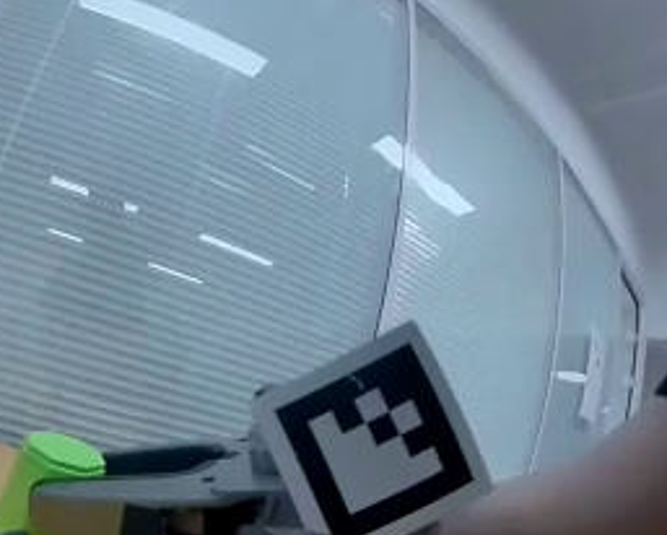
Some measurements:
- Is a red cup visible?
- No
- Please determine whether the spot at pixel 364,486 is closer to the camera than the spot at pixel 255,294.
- Yes
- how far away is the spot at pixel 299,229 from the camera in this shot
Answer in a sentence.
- The depth of the spot at pixel 299,229 is 0.929 meters.
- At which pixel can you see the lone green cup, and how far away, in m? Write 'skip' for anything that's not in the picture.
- 63,458, 0.143 meters
